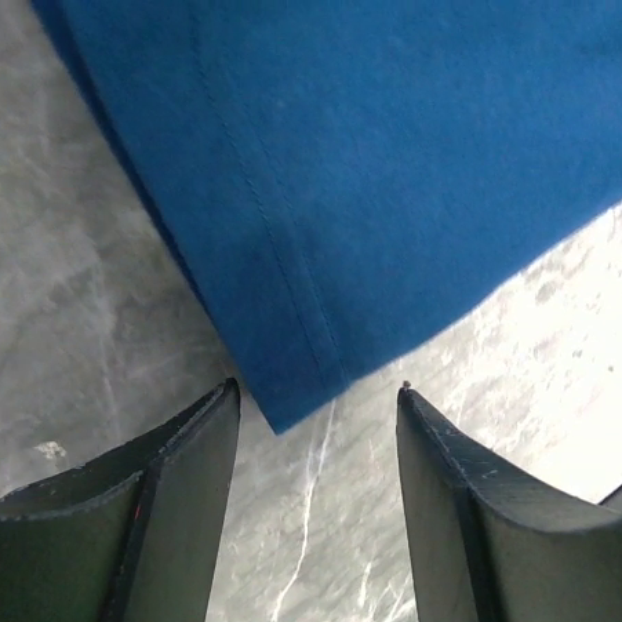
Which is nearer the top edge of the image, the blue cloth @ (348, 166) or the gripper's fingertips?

the blue cloth @ (348, 166)

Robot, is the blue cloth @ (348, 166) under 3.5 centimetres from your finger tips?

no

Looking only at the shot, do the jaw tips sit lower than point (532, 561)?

no

